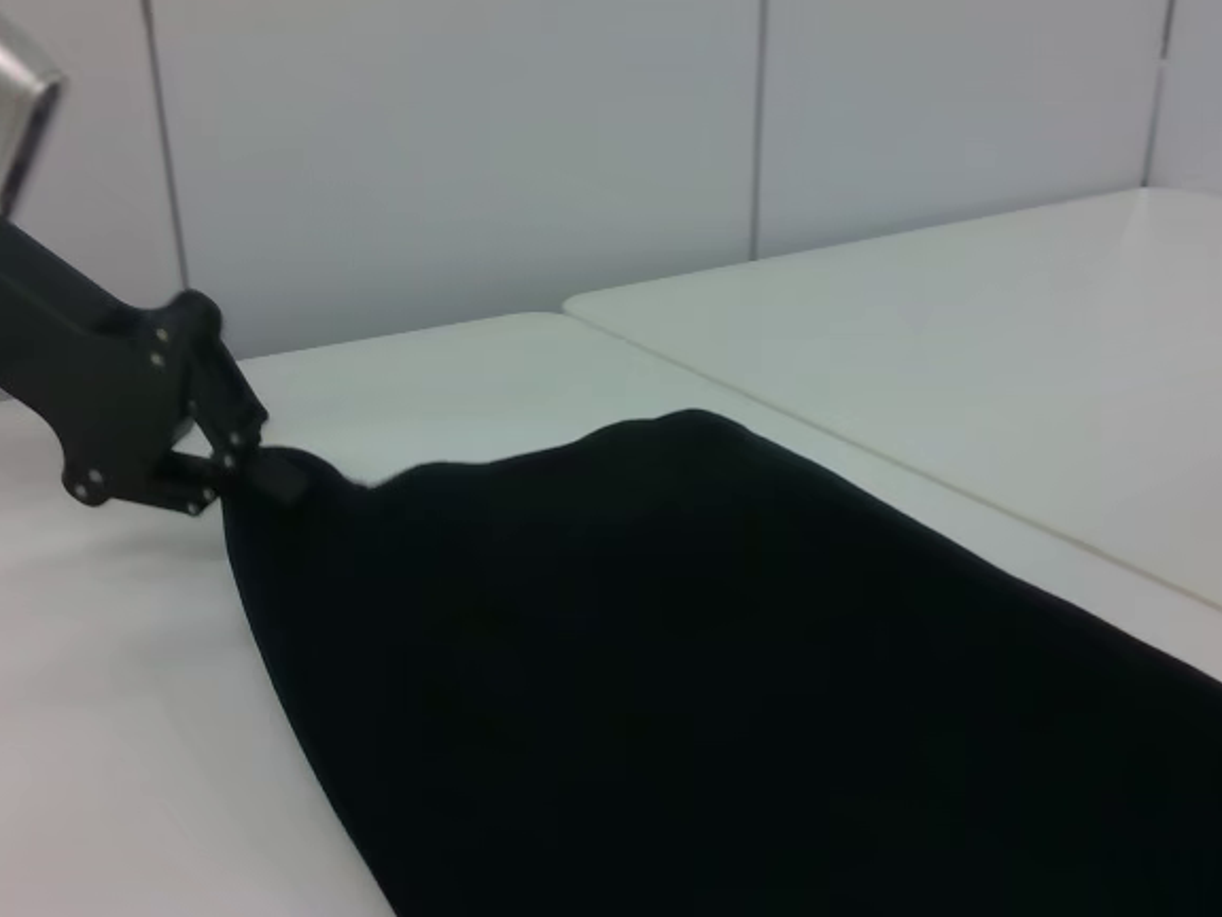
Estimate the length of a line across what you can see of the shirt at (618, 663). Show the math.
Real size ≈ 29.6 cm
Edge pixels: (266, 663), (1184, 663)
Apparent size = 1184 - 266 = 918 px
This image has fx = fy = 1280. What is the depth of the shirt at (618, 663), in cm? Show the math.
Distance = focal length × real size / apparent size = 1280 × 29.6 / 918 = 41.3 cm
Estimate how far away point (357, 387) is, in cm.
69.8
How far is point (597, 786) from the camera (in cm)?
35.9
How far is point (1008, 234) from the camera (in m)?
0.976
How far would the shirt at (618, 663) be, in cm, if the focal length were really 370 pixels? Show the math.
Distance = focal length × real size / apparent size = 370 × 29.6 / 918 = 11.9 cm
